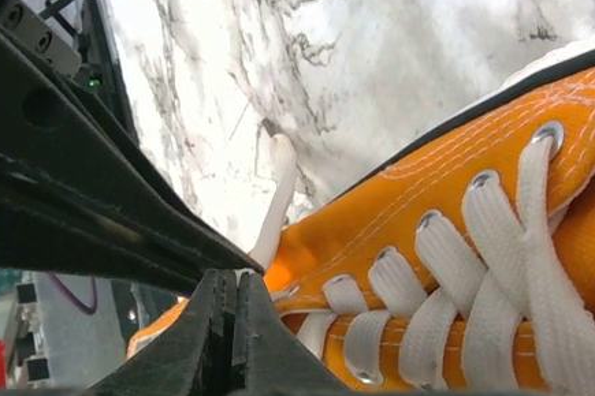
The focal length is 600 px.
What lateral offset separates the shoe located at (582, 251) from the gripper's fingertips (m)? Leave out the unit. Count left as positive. -0.062
